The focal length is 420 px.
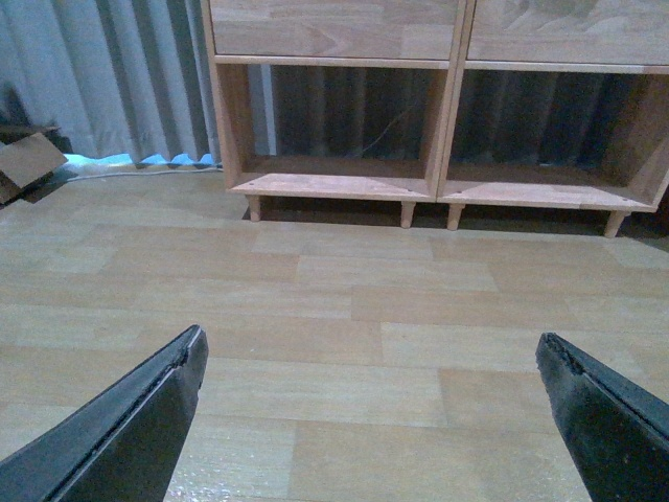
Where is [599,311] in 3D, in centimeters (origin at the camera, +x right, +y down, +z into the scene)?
(58.6, 12.0, 91.3)

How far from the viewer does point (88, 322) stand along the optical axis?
0.852 metres

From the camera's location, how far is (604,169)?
1.361 m

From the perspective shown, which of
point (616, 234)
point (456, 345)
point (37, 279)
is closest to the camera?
point (456, 345)

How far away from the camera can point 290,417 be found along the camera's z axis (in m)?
0.681

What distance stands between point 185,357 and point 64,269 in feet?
3.657

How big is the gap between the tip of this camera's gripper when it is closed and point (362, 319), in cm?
79.3

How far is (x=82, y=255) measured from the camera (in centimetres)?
105.8

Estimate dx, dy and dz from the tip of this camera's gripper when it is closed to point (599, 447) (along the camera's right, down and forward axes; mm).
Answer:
(43, 16, -21)

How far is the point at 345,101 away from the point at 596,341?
3.229ft

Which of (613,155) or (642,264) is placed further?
(613,155)

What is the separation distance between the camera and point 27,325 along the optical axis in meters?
0.848

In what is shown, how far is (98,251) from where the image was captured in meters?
1.078

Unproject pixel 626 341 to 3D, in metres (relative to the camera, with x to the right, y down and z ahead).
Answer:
(0.595, 0.172, 0.840)

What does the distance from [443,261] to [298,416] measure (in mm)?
567

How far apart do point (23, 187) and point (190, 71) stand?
0.649m

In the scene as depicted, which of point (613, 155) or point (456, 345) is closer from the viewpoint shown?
point (456, 345)

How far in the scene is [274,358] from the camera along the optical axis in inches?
31.00

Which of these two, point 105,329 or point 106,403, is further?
point 105,329

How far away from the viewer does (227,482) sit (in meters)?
0.598

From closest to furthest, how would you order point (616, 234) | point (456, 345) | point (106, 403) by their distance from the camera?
1. point (106, 403)
2. point (456, 345)
3. point (616, 234)

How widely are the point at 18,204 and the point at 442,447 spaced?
4.663 ft

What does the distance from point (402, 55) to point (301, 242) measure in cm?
52.2

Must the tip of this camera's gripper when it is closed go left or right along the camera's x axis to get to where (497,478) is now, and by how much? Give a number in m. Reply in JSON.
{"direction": "right", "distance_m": 0.232}

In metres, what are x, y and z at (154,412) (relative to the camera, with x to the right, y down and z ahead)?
(-0.033, 0.029, 0.077)

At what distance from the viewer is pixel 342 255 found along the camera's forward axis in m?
1.079

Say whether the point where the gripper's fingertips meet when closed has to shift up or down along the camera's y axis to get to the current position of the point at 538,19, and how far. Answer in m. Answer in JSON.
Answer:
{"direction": "up", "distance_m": 0.547}
